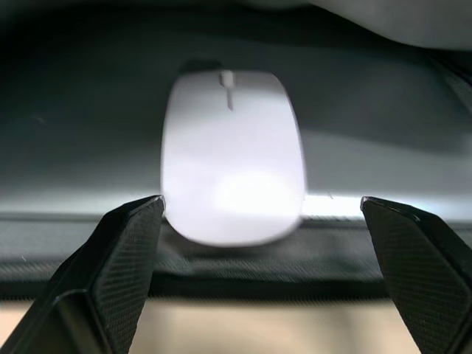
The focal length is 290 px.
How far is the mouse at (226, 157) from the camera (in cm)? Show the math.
Physical size ≈ 5.4 cm
Opposite edges: (161, 157), (303, 157)
Size in the image = 303 − 161 = 142 px
Distance = focal length × physical size ÷ size in the image = 290 × 5.4 ÷ 142 = 11.0 cm
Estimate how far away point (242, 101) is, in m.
0.126
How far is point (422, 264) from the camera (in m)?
0.069
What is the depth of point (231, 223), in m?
0.099
